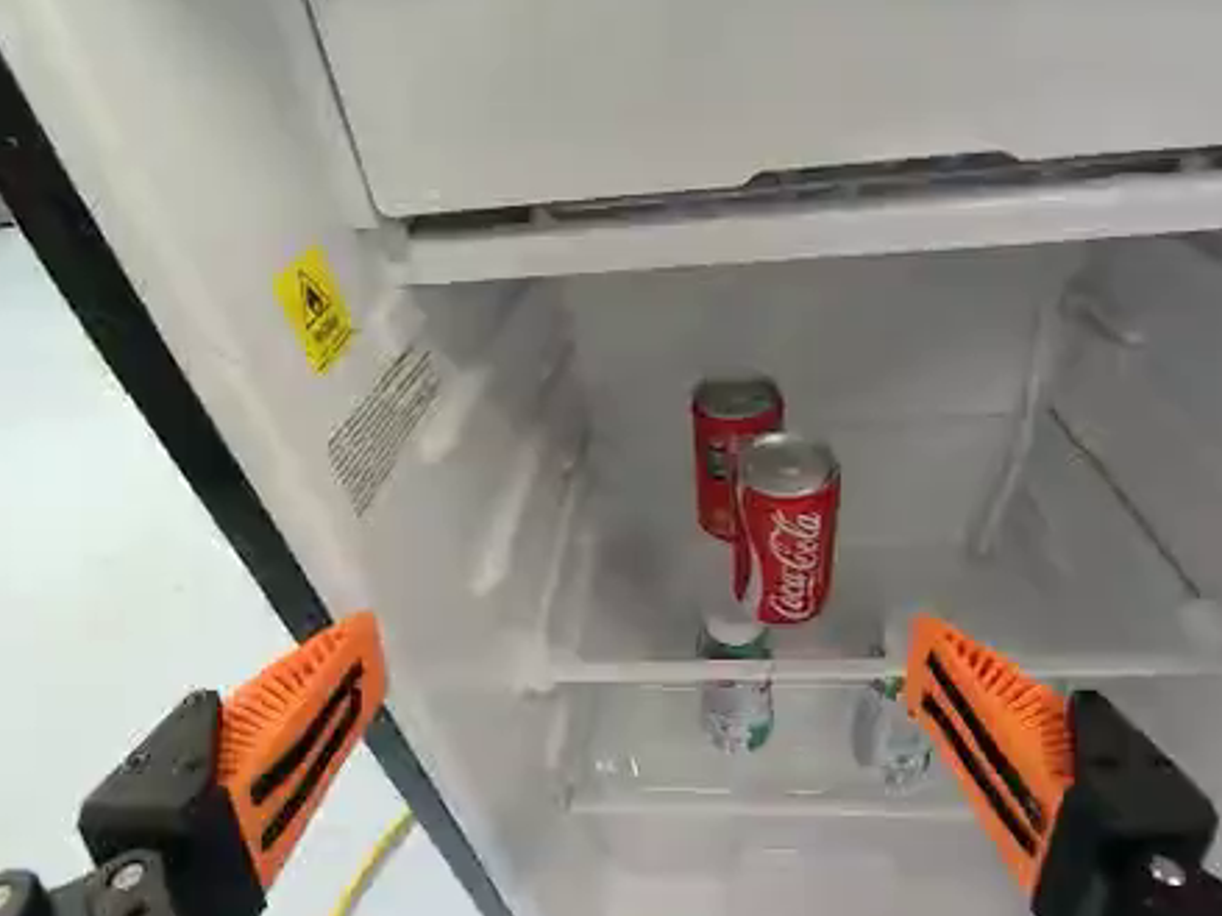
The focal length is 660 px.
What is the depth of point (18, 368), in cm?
184.5
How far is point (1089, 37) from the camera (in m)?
0.184
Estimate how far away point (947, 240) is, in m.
0.229
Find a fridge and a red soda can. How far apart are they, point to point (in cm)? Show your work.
Fridge: at (1053, 135), depth ~ 20.1 cm
Red soda can: at (789, 474), depth ~ 34.7 cm
Offset across the image ~ 11.3 cm
Depth offset = 34.7 - 20.1 = 14.6 cm
Total distance = sqrt(offset across the image**2 + depth offset**2) = sqrt(11.3**2 + 14.6**2) = 18.5 cm
